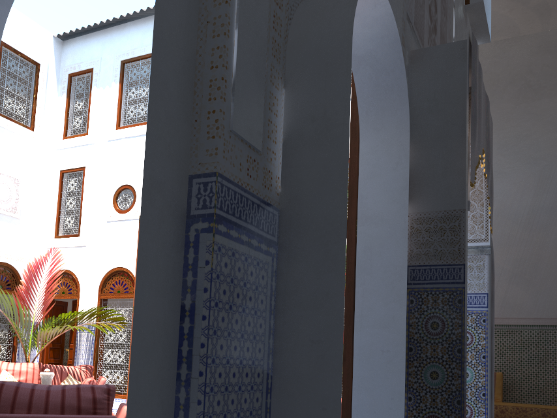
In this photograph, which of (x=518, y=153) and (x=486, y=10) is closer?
(x=486, y=10)

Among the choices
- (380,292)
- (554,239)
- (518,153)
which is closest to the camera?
(380,292)

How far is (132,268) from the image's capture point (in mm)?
7112

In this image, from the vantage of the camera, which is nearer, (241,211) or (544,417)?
(241,211)

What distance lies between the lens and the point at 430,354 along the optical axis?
8.58 ft

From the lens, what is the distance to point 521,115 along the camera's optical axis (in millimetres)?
7894

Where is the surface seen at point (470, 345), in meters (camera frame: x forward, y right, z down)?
(3.56, 1.21, 0.86)

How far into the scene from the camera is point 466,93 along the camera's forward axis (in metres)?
2.88

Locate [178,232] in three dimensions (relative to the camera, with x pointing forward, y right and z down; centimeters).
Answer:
(118, -21, 5)

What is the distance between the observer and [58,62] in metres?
8.53

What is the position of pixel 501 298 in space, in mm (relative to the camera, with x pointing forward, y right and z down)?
(7363, 2867, 1147)

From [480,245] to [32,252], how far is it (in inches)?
241

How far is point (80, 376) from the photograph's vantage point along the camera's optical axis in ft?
19.9

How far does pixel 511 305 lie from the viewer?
728cm

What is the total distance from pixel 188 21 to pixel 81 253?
6.79 metres

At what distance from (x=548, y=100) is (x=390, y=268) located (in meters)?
6.78

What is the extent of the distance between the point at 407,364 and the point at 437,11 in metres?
2.30

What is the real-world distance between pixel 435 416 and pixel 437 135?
1.34m

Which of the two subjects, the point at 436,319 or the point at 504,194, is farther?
the point at 504,194

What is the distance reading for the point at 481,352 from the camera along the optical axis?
11.6 feet

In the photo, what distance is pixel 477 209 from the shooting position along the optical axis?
3.74 metres

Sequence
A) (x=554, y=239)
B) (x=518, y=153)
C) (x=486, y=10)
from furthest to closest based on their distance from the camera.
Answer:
(x=518, y=153)
(x=554, y=239)
(x=486, y=10)

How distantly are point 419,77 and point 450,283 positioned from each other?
1.05m
